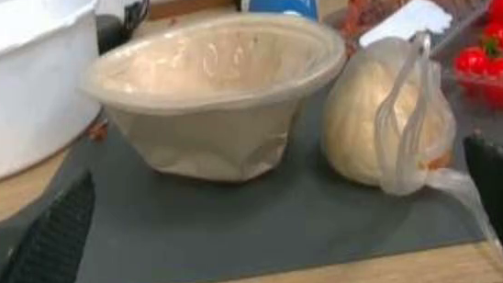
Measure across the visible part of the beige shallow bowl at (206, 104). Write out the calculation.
Actual size ~ 14.7 cm
Edge pixels: (119, 128), (339, 69)
Size in the image = sqrt((339 - 119)**2 + (128 - 69)**2) = 228 px
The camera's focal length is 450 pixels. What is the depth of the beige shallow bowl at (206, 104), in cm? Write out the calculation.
Depth = focal length * actual size / size in the image = 450 * 14.7 / 228 = 29.0 cm
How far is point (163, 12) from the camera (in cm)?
78.6
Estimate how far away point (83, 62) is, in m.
0.423
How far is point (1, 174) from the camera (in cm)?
38.8
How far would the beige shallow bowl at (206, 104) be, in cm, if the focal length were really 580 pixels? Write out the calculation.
Depth = focal length * actual size / size in the image = 580 * 14.7 / 228 = 37.4 cm
